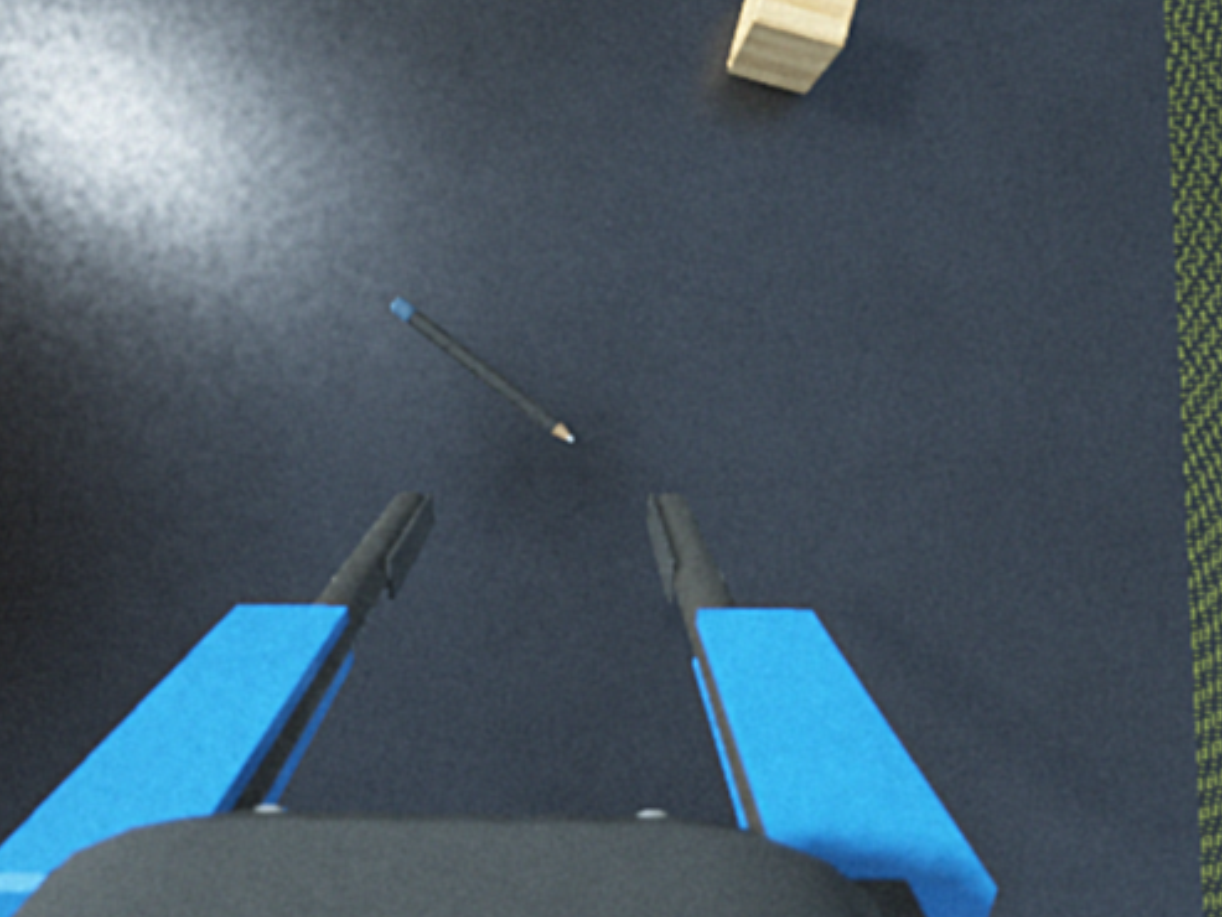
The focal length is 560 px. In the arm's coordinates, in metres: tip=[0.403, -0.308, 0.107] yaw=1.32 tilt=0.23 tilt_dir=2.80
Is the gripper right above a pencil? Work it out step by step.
Pencil: pixel (479, 368)
Where the gripper would land: (547, 471)
Error right in the image ≈ -0.028 m
Error up in the image ≈ 0.043 m
Image right, in the arm's axes = (cos(yaw), sin(yaw)) = (cos(1.32), sin(1.32)) = (0.248, 0.969)
Image up, in the arm's axes = (-sin(yaw), cos(yaw)) = (-0.969, 0.248)
Move = error right × image right + error up × image up = -0.028 × (0.248, 0.969) + 0.043 × (-0.969, 0.248) = (-0.049, -0.016) m
New position = tip + move = (0.403, -0.308) + (-0.049, -0.016) = (0.354, -0.324) m
Length of the move = √((-0.049)² + (-0.016)²) = 0.052 m
Lined up (within 0.02 m)? 0.052 ≥ 0.02, so no
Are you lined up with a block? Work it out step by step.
Block: pixel (796, 8)
Where the gripper would land: (547, 471)
Error right in the image ≈ 0.089 m
Error up in the image ≈ 0.169 m
Image right, in the arm's axes = (cos(yaw), sin(yaw)) = (cos(1.32), sin(1.32)) = (0.248, 0.969)
Image up, in the arm's axes = (-sin(yaw), cos(yaw)) = (-0.969, 0.248)
Move = error right × image right + error up × image up = 0.089 × (0.248, 0.969) + 0.169 × (-0.969, 0.248) = (-0.142, 0.128) m
New position = tip + move = (0.403, -0.308) + (-0.142, 0.128) = (0.261, -0.180) m
Length of the move = √((-0.142)² + 0.128²) = 0.191 m
Lined up (within 0.02 m)? 0.191 ≥ 0.02, so no
